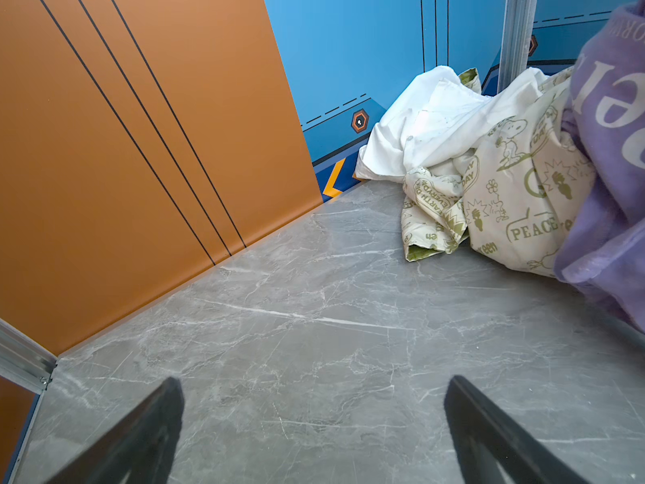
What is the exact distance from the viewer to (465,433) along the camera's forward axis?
0.09 m

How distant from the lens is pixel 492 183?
323 millimetres

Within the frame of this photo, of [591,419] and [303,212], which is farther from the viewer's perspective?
[303,212]

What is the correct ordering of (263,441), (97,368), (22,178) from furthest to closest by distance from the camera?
1. (97,368)
2. (22,178)
3. (263,441)

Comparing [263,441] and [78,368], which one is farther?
[78,368]

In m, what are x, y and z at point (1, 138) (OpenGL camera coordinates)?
(-0.428, 0.129, -0.350)

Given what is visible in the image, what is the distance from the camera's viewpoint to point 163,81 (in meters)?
0.40

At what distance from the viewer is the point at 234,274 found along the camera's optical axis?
1.647 feet

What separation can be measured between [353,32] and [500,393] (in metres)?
0.57

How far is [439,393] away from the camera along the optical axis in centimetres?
27.6

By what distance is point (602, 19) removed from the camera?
1.794 feet

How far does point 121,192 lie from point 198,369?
29.7 cm

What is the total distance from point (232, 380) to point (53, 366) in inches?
16.05

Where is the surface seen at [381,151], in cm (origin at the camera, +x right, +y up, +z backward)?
(12.3, 18.0, -57.5)

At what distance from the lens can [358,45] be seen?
51.9 cm

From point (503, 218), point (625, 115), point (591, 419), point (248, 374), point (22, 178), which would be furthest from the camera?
point (22, 178)

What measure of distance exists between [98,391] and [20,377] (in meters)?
0.20

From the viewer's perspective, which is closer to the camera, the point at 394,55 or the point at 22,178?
the point at 22,178

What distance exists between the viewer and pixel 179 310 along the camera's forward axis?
47.2 cm

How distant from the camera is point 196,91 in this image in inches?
16.92

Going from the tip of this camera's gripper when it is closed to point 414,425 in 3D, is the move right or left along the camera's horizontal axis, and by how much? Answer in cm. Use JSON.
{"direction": "right", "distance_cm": 8.9}

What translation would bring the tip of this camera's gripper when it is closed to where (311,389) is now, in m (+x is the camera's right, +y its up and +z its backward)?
(-0.010, -0.108, -0.217)

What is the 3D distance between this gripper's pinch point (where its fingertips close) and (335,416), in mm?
226

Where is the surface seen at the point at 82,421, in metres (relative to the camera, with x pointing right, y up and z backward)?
(-0.324, -0.226, -0.362)

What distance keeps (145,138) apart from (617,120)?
0.55 m

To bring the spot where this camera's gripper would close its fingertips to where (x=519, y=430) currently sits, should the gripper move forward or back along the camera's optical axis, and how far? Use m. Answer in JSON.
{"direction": "back", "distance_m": 0.024}

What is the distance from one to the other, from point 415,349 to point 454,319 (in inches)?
2.36
